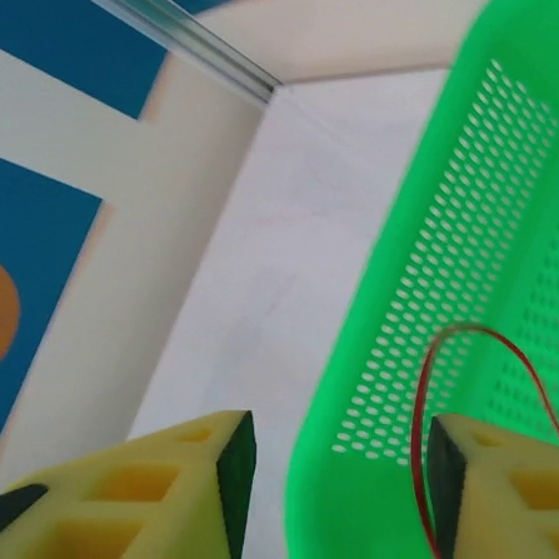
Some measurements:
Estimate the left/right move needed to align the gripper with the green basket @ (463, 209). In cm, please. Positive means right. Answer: 7.2
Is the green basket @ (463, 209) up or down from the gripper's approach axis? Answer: down
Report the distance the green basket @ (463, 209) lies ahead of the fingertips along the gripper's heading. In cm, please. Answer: 20.4
